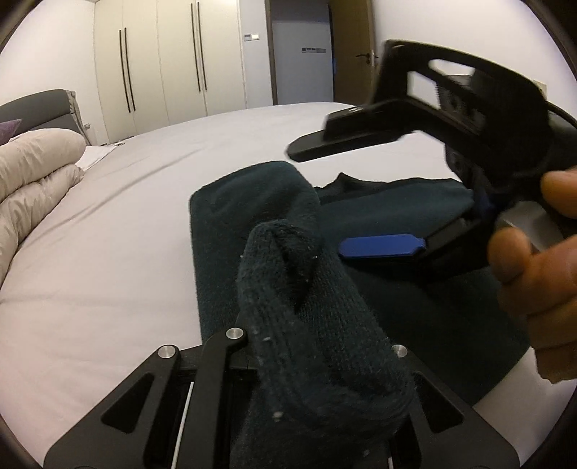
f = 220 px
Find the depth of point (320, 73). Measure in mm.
about 2779 millimetres
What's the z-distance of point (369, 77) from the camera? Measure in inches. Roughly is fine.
about 77 inches
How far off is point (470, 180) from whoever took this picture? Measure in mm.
about 92 millimetres
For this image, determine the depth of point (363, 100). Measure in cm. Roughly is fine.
about 226 centimetres
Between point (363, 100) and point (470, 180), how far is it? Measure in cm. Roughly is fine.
about 285 centimetres
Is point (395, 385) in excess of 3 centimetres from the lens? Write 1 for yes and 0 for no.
1
